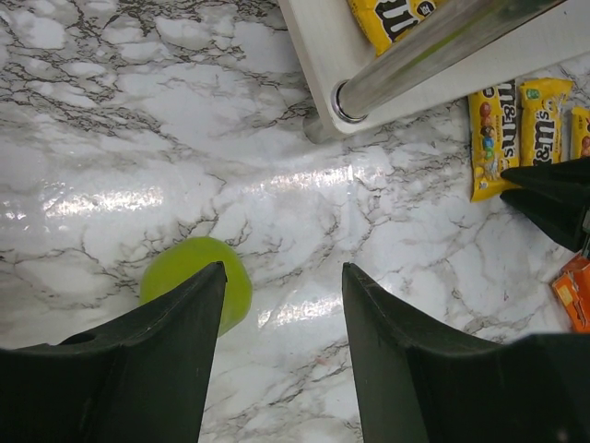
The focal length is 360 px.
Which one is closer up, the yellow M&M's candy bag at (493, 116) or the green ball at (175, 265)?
Comparing the yellow M&M's candy bag at (493, 116) and the green ball at (175, 265), the smaller distance from the camera belongs to the green ball.
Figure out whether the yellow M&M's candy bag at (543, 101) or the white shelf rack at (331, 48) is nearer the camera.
Of the white shelf rack at (331, 48) and the yellow M&M's candy bag at (543, 101), the one in front from the camera's view is the white shelf rack.
